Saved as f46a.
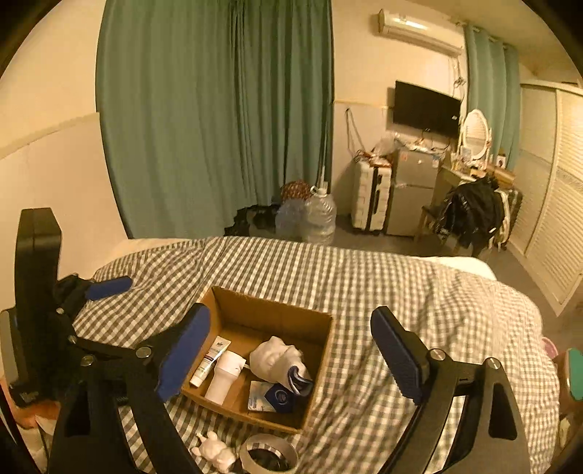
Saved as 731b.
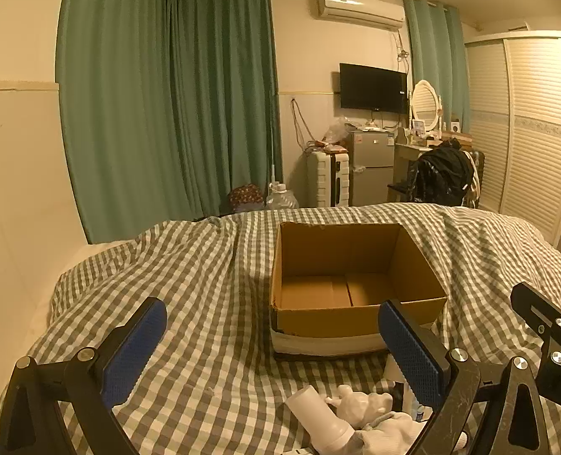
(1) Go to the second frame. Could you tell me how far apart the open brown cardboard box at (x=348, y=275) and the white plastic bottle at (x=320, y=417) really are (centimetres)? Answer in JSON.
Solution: {"value_cm": 29.7}
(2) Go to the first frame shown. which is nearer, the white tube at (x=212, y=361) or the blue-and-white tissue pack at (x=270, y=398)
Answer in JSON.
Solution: {"value": "blue-and-white tissue pack"}
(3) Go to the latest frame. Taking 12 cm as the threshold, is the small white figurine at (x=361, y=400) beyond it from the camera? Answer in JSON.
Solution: {"value": true}
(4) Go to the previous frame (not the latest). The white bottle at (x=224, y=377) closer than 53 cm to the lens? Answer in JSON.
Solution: {"value": true}
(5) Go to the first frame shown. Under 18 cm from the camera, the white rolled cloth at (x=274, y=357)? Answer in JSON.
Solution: {"value": false}
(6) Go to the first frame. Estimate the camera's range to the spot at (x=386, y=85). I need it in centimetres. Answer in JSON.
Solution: {"value_cm": 159.3}
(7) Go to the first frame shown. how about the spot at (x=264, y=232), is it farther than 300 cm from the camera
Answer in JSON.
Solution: {"value": false}
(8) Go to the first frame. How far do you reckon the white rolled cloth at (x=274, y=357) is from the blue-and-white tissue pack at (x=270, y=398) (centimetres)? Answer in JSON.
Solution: {"value_cm": 7.1}
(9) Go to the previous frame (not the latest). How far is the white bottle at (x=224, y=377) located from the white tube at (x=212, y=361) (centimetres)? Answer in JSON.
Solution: {"value_cm": 5.7}
